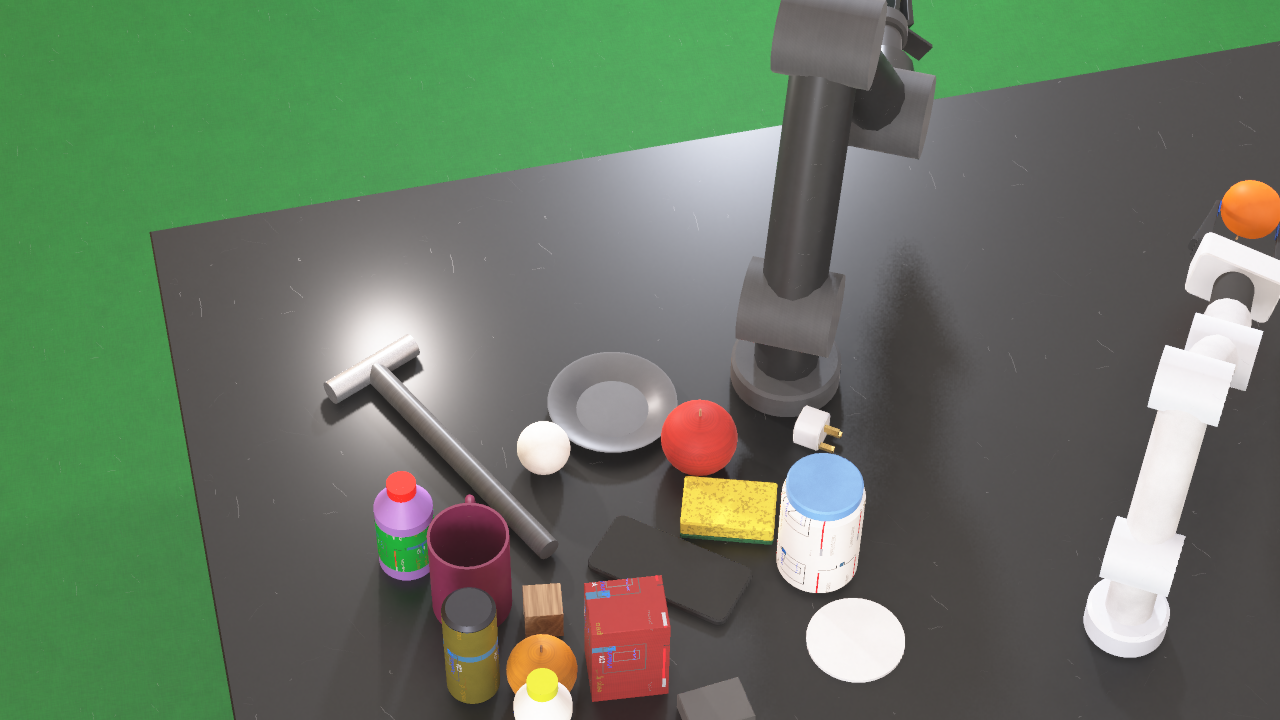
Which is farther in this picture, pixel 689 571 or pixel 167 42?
pixel 167 42

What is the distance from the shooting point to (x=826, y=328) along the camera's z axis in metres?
2.76

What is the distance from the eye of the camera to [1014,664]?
2.66m

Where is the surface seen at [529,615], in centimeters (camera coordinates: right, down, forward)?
(-11.1, 25.6, 264.4)

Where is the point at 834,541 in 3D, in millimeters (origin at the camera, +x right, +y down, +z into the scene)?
(194, 182, 2638)

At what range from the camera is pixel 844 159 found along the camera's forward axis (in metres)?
2.70

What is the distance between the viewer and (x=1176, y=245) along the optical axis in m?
3.03

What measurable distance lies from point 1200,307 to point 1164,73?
14.91 inches

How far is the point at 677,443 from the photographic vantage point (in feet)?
9.06

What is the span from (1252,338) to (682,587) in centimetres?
62.5

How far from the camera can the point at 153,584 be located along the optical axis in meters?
3.47

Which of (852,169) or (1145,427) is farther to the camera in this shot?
(852,169)

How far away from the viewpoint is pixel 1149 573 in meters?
2.57

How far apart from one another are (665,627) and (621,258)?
60.0 centimetres

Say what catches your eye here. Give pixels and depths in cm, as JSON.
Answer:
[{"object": "jar", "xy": [820, 523], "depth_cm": 261.9}, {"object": "hammer", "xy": [438, 436], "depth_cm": 280.8}]

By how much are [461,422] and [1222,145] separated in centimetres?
98.4

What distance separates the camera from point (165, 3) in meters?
4.19

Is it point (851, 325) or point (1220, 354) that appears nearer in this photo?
point (1220, 354)
